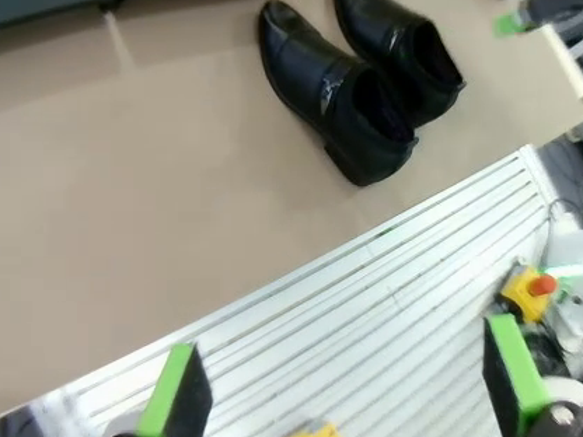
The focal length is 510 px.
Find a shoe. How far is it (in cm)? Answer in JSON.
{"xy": [337, 91], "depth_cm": 56.4}
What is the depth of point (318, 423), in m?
0.618
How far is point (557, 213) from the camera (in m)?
1.057
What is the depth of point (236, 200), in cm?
54.9
